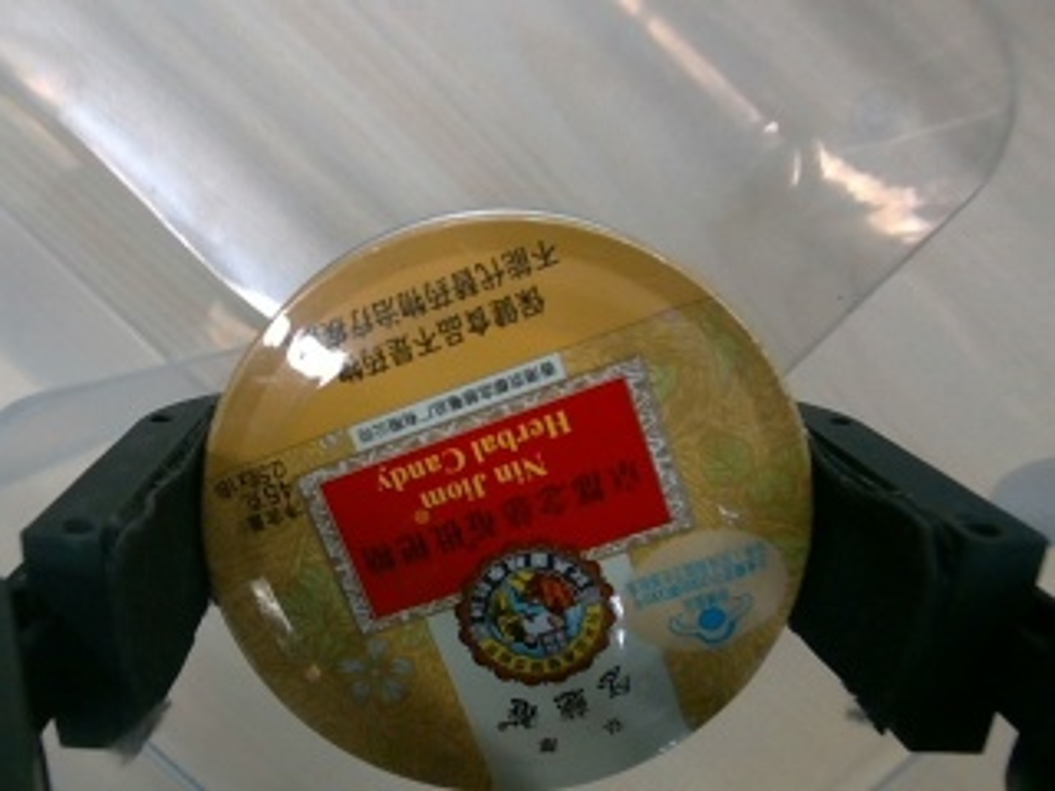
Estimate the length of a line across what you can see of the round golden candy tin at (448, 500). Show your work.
Real size ≈ 6.5 cm
Edges: (206, 500), (809, 500)
Size in the image = 809 − 206 = 603 px
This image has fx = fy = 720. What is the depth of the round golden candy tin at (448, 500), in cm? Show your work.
Distance = focal length × real size / size in the image = 720 × 6.5 / 603 = 7.8 cm
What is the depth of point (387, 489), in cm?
7.6
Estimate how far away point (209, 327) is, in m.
0.165
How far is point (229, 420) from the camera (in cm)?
7.7
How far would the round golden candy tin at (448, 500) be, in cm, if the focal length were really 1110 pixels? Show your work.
Distance = focal length × real size / size in the image = 1110 × 6.5 / 603 = 12.0 cm
